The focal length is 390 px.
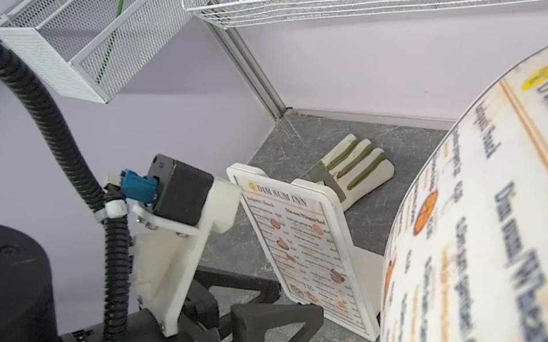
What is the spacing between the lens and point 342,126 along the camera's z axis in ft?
2.540

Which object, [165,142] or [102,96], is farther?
[165,142]

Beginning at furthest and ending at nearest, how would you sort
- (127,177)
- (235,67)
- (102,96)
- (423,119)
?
(235,67), (423,119), (102,96), (127,177)

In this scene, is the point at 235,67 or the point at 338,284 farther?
the point at 235,67

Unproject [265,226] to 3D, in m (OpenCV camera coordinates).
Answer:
(-0.006, 0.064, 0.487)

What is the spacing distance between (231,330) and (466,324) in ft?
0.667

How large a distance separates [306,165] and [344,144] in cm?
8.5

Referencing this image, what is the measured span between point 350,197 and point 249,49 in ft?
1.272

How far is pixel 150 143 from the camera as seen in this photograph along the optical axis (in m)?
0.793

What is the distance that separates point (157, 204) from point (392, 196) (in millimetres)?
446

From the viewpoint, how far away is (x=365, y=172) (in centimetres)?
65.2

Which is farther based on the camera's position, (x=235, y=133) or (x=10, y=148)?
(x=235, y=133)

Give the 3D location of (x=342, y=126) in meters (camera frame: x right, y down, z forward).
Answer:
(0.140, -0.081, 0.772)

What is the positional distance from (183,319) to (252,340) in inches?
1.59

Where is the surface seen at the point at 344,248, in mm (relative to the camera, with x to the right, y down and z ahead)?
(73, 74, 387)

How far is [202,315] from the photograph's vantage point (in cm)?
24.5

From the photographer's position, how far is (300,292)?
0.526 metres

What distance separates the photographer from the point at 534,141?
0.228 feet

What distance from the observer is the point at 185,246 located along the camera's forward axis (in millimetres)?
231

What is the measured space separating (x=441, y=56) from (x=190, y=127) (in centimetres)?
49.6

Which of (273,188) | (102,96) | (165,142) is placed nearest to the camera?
(273,188)

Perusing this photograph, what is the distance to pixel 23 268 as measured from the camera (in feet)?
0.593

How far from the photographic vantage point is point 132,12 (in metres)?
0.595
